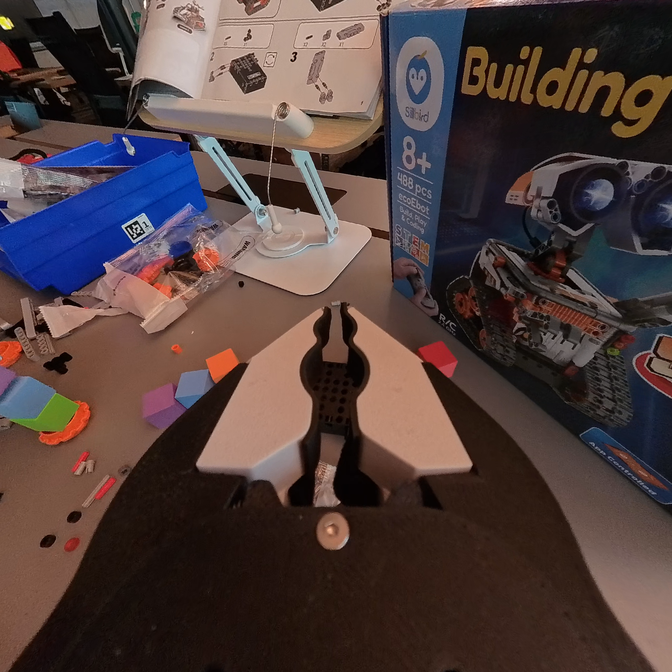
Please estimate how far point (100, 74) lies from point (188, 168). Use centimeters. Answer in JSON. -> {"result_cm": 234.3}
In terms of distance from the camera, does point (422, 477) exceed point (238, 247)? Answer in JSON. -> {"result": false}
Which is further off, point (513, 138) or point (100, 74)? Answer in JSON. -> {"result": "point (100, 74)"}
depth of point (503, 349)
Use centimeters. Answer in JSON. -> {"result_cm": 23.0}
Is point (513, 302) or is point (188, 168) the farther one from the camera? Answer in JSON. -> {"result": "point (188, 168)"}
